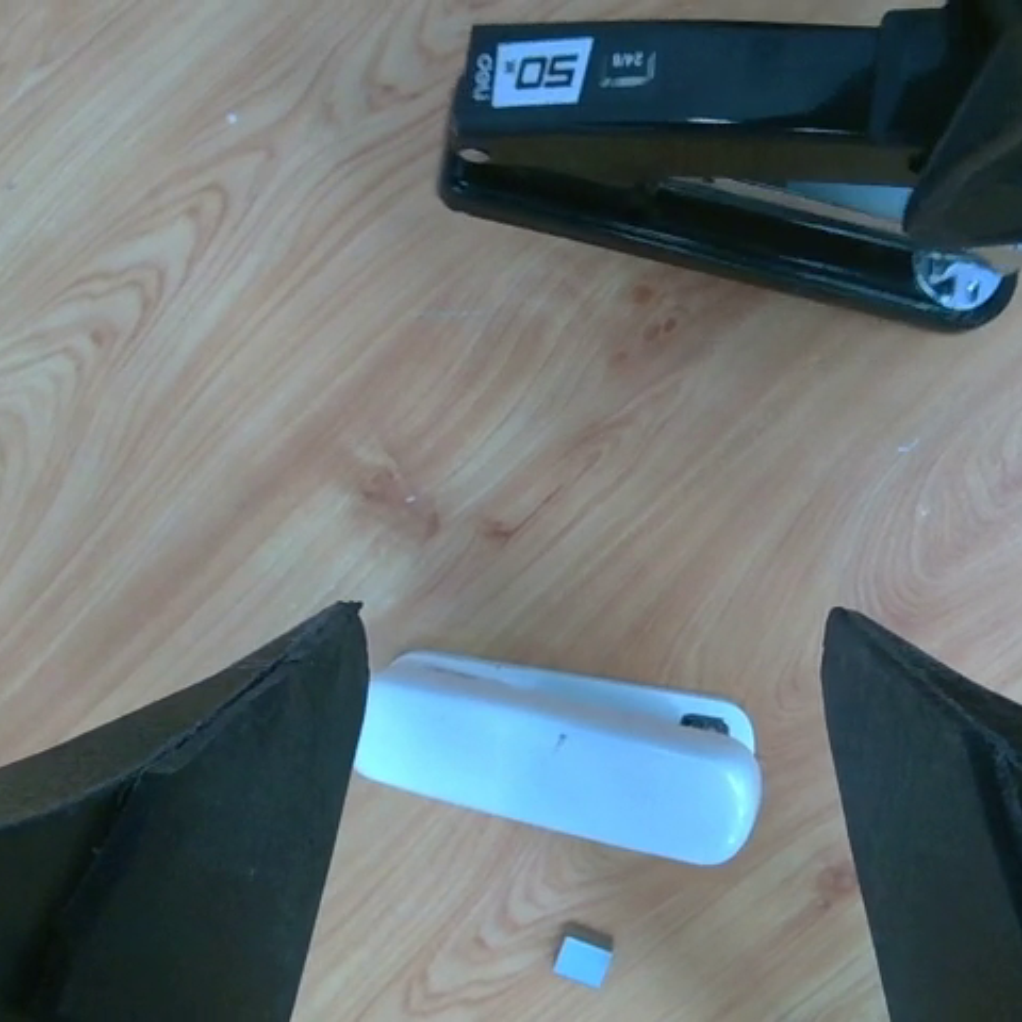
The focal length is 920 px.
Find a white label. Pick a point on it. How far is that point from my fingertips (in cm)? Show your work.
Where the fingertips would meet: at (590, 628), depth: about 14.9 cm
White label: at (541, 64), depth: about 18.1 cm
Forward = object depth - fingertip depth = 18.1 - 14.9 = 3.2 cm
Right of the fingertips: about -1.0 cm
Down from the fingertips: about -10.8 cm
Straight-line distance = sqrt(forward^2 + right^2 + down^2) = sqrt(3.2^2 + (-1.0)^2 + (-10.8)^2) = 11.3 cm
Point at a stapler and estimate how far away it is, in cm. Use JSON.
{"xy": [844, 165], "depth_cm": 17.5}
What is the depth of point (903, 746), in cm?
11.0
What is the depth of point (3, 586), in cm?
27.3
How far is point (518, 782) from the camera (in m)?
0.220
